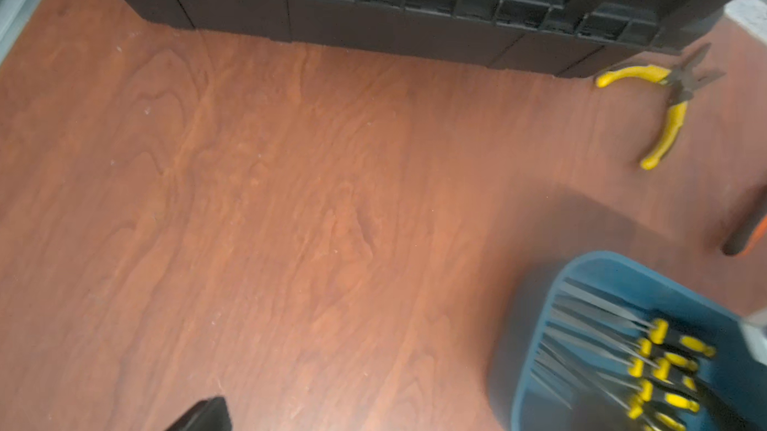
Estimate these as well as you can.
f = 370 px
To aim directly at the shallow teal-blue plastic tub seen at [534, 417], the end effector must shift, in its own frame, down.
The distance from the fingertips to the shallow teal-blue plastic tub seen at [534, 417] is 28.3 cm.
